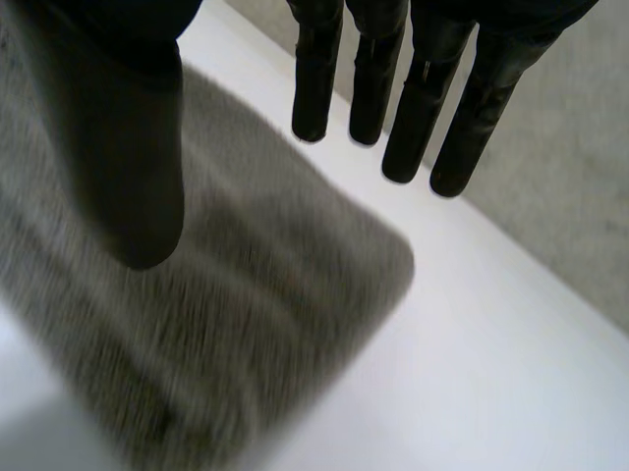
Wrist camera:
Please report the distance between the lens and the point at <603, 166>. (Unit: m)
0.55 m.
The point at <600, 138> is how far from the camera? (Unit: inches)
22 in.
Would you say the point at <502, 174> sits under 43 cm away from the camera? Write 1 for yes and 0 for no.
0
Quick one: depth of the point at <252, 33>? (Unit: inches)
29 in.
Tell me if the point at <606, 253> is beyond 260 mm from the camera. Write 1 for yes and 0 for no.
1
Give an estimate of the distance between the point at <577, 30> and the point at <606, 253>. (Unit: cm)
32 cm.
